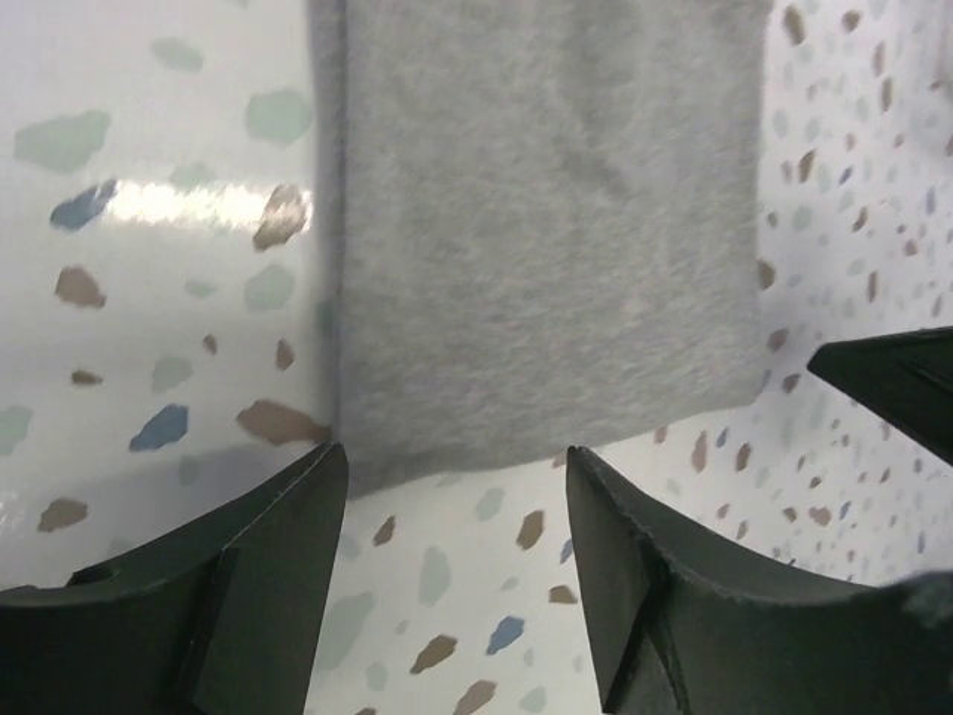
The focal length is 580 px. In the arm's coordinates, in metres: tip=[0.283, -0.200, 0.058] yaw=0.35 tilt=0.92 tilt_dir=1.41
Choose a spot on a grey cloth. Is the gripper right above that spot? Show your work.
Grey cloth: at (551, 274)
Spot straight below the gripper: (380, 428)
Gap right in the picture ≈ 0.069 m
Gap up in the picture ≈ 0.052 m
Picture right, in the arm's axes = (cos(yaw), sin(yaw)) = (cos(0.35), sin(0.35)) = (0.939, 0.343)
Picture up, in the arm's axes = (-sin(yaw), cos(yaw)) = (-0.343, 0.939)
Move = gap right × picture right + gap up × picture up = 0.069 × (0.939, 0.343) + 0.052 × (-0.343, 0.939) = (0.047, 0.072) m
Goal = tip + move = (0.283, -0.200) + (0.047, 0.072) = (0.330, -0.128) m
Distance to move = √(0.047² + 0.072²) = 0.086 m
Lined up (within 0.02 m)? 0.086 ≥ 0.02, so no
